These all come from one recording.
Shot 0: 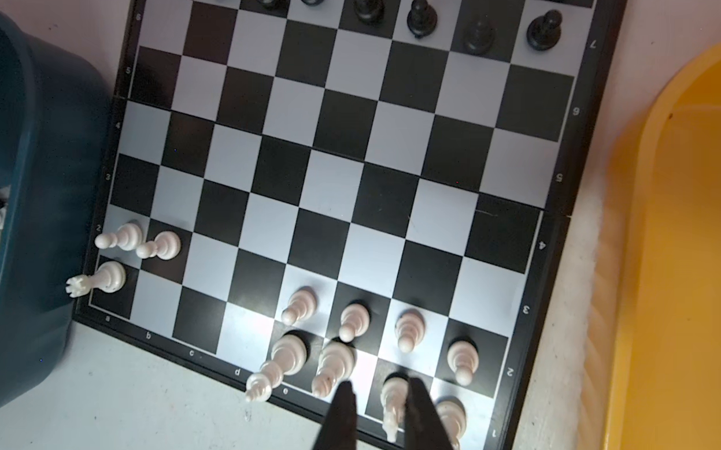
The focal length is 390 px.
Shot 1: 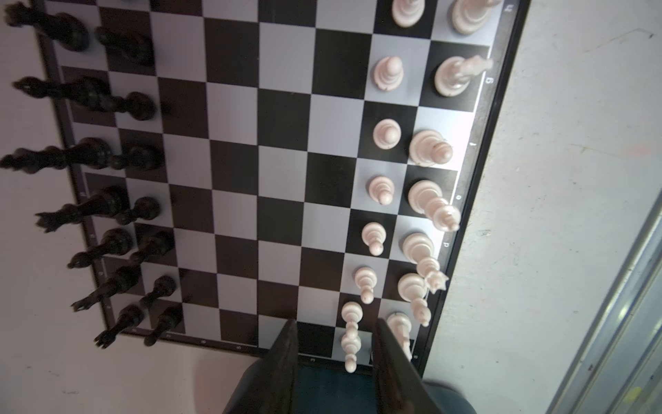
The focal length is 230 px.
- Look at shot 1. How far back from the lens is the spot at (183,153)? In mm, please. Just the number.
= 155
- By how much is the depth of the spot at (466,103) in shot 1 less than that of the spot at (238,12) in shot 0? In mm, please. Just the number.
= 89
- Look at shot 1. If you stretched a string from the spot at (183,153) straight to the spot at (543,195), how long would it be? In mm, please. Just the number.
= 248
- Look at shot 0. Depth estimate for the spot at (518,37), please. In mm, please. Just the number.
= 187
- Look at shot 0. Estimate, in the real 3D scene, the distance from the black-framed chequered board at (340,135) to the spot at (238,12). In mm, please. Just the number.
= 93
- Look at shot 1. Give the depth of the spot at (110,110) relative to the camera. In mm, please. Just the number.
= 130
